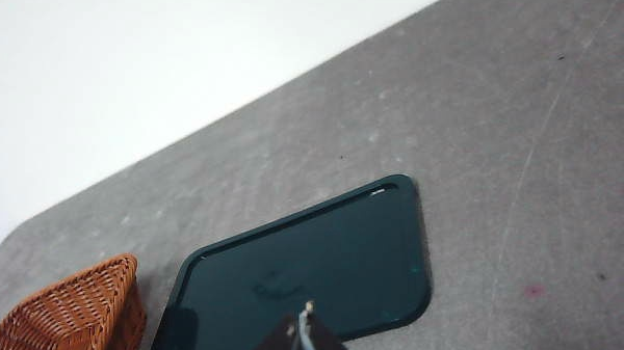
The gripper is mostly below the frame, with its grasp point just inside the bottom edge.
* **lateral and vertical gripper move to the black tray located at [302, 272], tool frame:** 2mm to the right, then 108mm down.
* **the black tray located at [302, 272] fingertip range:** 288mm.
